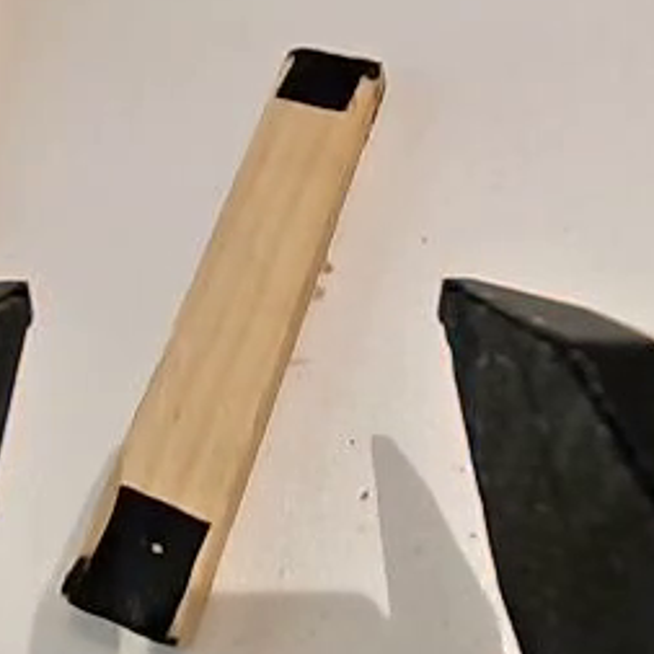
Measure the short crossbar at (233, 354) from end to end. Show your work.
Actual size: about 13.3 cm
Endpoints: (120, 627), (358, 57)
Apparent size = sqrt((358 - 120)^2 + (627 - 57)^2) = 618 px
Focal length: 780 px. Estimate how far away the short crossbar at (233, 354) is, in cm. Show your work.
Depth = focal length * actual size / apparent size = 780 * 13.3 / 618 = 16.8 cm
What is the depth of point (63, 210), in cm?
19.6
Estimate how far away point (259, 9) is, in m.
0.22
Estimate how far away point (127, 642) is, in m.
0.15
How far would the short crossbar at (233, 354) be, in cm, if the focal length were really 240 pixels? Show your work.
Depth = focal length * actual size / apparent size = 240 * 13.3 / 618 = 5.2 cm
